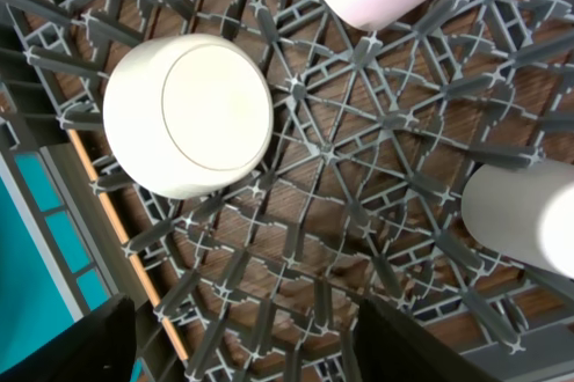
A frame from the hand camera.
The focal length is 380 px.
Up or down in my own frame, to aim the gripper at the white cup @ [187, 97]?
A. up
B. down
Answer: A. up
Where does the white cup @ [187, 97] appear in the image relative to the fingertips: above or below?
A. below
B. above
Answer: B. above
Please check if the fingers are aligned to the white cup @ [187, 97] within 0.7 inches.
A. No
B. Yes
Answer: A. No
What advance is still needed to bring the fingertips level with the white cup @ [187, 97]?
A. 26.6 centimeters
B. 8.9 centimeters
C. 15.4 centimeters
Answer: C. 15.4 centimeters
